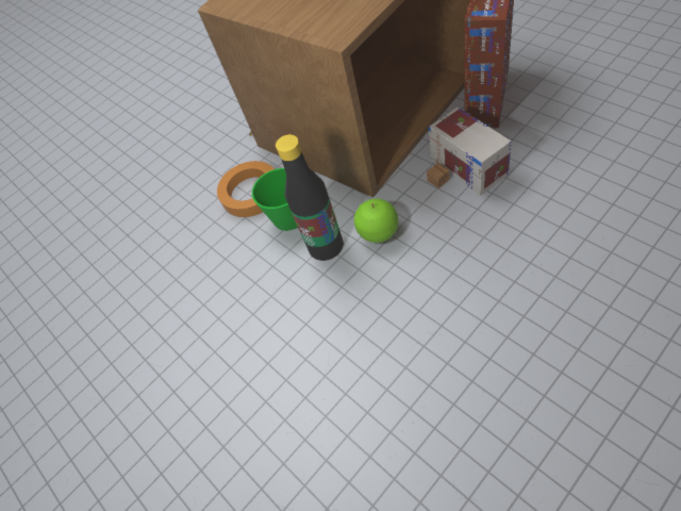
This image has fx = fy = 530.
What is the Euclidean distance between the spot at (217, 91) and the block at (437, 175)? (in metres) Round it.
0.57 meters

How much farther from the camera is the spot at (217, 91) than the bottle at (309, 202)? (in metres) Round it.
0.43 meters

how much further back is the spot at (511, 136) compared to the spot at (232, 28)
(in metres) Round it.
0.14 meters

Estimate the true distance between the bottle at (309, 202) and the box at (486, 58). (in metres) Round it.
0.37 meters

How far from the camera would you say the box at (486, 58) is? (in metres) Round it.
0.82 meters

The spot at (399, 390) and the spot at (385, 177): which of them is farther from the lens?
The spot at (385, 177)

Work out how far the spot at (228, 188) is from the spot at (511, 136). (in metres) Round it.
0.51 meters

